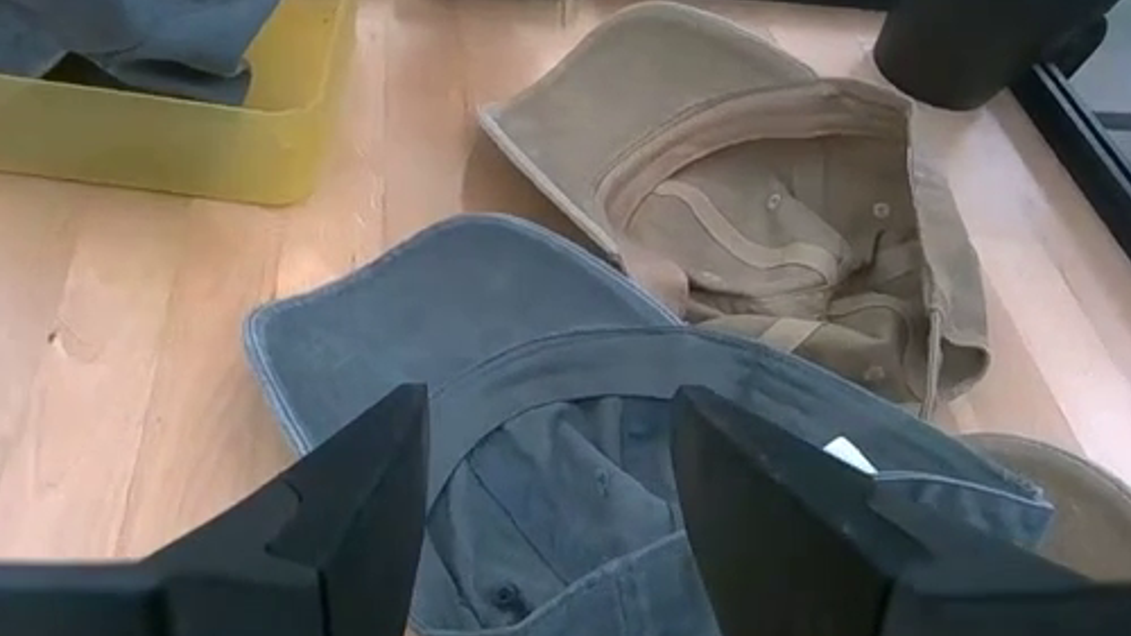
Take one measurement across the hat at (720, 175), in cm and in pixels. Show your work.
Real size: about 25.0 cm
Endpoints: (525, 90), (983, 291)
Size in the image = sqrt((983 - 525)^2 + (291 - 90)^2) = 500 px
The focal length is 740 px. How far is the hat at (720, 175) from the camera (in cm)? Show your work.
Depth = focal length * real size / size in the image = 740 * 25.0 / 500 = 37.0 cm
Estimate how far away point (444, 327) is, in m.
0.32
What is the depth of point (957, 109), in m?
0.49
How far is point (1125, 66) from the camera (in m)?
2.21
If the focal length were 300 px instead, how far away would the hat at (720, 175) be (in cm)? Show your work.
Depth = focal length * real size / size in the image = 300 * 25.0 / 500 = 15.0 cm
